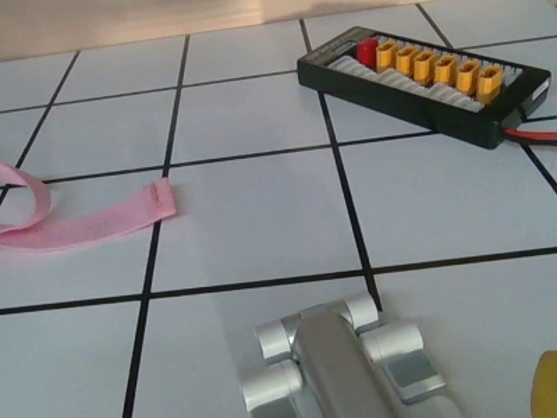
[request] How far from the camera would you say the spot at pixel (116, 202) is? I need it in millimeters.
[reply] 303 mm
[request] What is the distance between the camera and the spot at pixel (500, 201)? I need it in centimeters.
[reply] 27.3 cm
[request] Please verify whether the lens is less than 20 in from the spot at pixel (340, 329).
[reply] Yes
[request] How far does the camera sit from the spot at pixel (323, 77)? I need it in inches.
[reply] 14.3 in
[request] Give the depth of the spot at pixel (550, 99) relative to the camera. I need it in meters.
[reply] 0.337 m
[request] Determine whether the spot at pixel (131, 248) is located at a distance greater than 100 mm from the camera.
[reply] Yes
